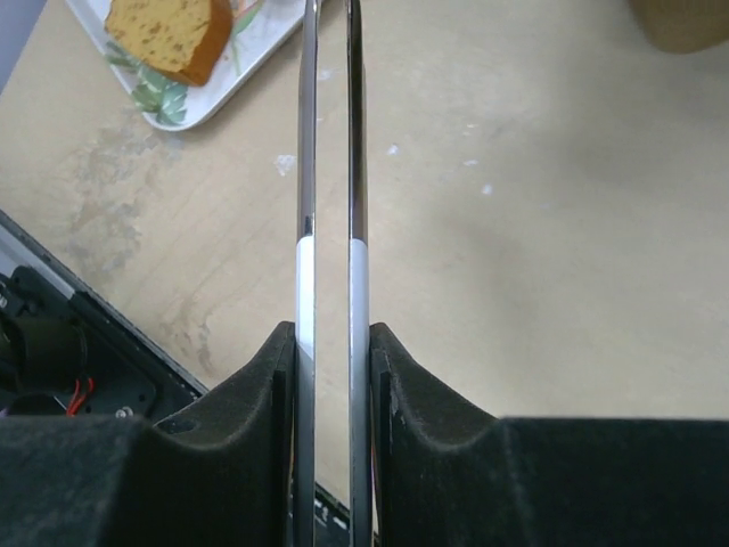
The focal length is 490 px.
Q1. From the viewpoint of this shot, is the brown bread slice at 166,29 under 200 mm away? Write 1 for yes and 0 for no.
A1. 0

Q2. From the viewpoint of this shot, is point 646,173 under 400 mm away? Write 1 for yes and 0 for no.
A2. 1

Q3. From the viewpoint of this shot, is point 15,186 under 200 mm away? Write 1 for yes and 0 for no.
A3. 0

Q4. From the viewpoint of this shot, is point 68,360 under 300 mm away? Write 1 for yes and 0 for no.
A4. 0

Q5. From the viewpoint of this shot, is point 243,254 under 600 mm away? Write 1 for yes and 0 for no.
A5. 1

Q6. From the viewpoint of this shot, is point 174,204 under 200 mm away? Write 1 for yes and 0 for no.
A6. 0

